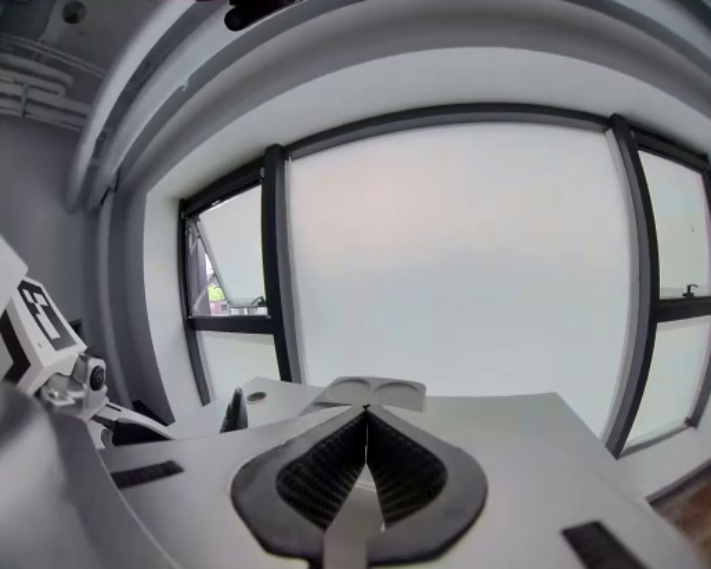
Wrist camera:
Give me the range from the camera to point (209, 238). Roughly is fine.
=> 54 inches
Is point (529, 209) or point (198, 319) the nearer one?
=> point (529, 209)
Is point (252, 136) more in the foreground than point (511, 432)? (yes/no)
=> no
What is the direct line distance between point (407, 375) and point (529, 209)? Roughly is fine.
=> 33 inches
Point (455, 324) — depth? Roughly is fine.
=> 30 inches
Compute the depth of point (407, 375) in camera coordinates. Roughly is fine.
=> 33 inches
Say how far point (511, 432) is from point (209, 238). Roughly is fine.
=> 73 inches
